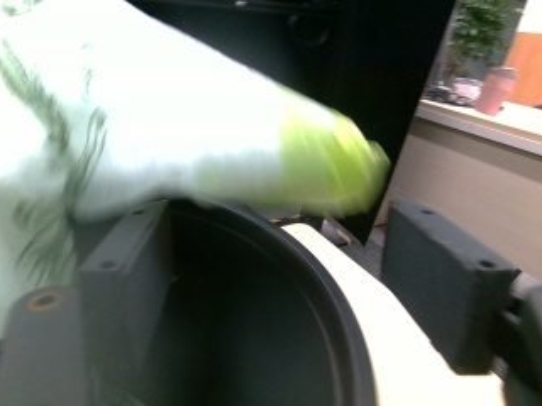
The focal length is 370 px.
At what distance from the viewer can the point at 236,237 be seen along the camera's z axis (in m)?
0.219

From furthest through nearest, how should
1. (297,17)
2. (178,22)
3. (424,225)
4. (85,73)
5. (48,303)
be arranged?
(297,17) > (178,22) > (85,73) > (424,225) > (48,303)

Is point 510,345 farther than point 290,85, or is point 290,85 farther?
point 290,85

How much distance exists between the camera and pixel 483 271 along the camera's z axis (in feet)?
0.226

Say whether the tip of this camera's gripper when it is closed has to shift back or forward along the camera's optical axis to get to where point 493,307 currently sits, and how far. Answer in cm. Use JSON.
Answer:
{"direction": "back", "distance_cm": 4.1}

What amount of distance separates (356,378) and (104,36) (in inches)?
6.63

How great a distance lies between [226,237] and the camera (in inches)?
8.70

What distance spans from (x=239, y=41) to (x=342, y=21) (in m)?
0.438

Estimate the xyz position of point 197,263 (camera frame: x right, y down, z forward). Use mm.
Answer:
(-47, 38, 230)

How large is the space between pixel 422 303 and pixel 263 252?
132mm

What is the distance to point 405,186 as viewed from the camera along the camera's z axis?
1.812 metres

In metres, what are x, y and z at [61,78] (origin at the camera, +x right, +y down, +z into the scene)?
(-0.077, -0.046, 0.129)

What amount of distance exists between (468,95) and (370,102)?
0.551 meters

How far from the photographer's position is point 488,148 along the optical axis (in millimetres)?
1464

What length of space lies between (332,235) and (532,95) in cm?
292.1

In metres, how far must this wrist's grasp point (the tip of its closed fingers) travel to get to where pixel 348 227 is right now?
1.670

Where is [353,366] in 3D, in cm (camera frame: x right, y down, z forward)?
(3.2, 6.4, 14.6)

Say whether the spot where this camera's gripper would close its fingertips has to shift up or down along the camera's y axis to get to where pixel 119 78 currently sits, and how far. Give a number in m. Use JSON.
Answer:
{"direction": "up", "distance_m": 0.057}

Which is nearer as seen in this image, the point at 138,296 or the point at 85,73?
the point at 138,296

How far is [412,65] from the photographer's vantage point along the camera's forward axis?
1326mm

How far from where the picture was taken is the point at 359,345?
152 mm

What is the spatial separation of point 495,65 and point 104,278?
4.427 meters

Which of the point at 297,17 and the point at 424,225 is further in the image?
the point at 297,17

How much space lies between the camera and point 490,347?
7.4 cm

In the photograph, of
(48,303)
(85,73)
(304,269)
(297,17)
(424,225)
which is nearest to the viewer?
(48,303)

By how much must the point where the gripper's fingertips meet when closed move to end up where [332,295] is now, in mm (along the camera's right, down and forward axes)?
(28, 35, 63)

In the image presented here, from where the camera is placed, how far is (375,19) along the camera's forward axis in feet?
4.598
